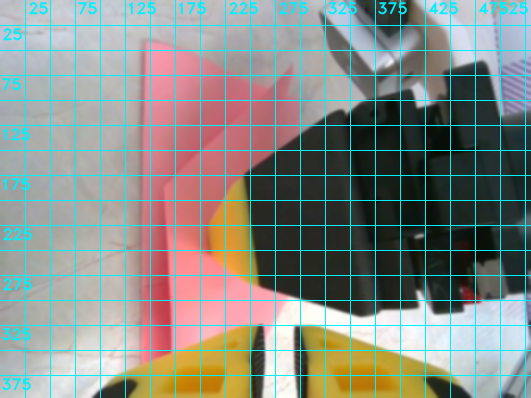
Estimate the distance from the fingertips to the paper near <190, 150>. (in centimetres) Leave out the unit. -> 9.5
